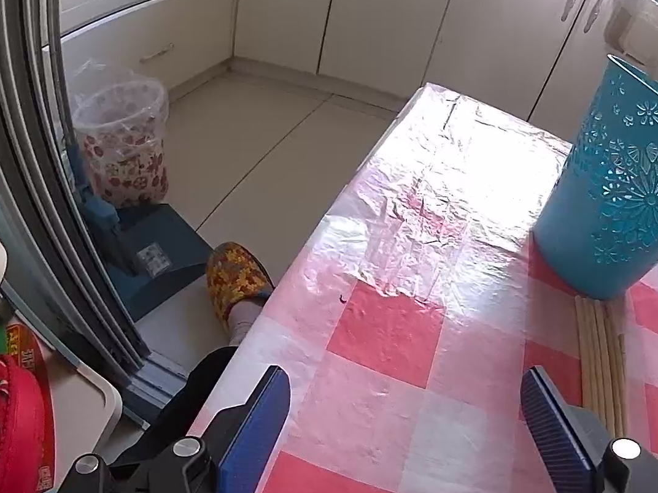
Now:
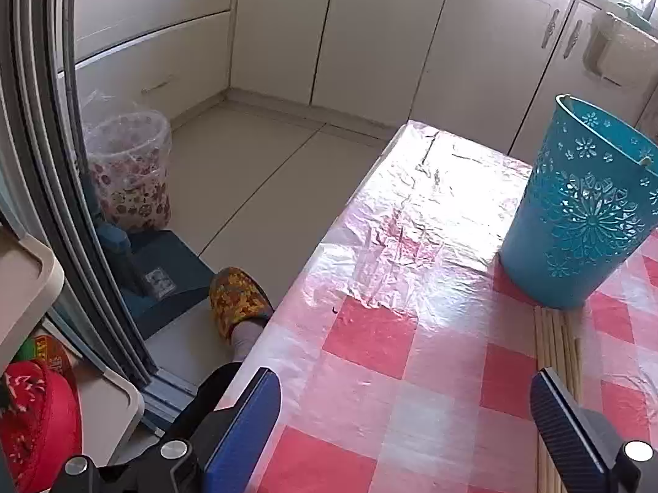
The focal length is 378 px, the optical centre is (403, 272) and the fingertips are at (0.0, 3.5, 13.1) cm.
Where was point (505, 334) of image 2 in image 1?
[544, 330]
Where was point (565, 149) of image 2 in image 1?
[623, 115]
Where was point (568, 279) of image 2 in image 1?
[615, 267]
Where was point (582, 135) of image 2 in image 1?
[645, 99]
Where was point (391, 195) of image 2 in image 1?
[410, 162]
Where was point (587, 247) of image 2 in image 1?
[642, 230]
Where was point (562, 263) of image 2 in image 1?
[611, 247]
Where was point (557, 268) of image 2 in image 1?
[604, 253]
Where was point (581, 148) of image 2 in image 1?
[643, 113]
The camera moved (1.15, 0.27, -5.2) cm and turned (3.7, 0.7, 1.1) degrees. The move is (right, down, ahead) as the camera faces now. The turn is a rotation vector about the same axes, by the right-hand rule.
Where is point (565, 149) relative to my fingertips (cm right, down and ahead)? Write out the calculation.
Match in image 1: (623, 115)
Lens distortion: too large to triangulate
Depth by eye ≈ 24.8 cm
Right of the camera ≈ 11.9 cm
Down from the camera ≈ -9.0 cm
From the fingertips = (right, down, depth) − fingertips = (11.9, -9.0, 24.8) − (0.0, 3.5, 13.1) = (11.9, -12.5, 11.7) cm
Is that point where the fingertips would close? no
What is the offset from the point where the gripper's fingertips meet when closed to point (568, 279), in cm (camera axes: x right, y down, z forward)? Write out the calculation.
Match in image 1: (615, 267)
Lens distortion: too large to triangulate
Depth by eye ≈ 29.8 cm
Right of the camera ≈ 14.0 cm
Down from the camera ≈ 0.6 cm
From the fingertips = (right, down, depth) − fingertips = (14.0, 0.6, 29.8) − (0.0, 3.5, 13.1) = (14.0, -2.9, 16.7) cm
Is that point where the fingertips would close? no
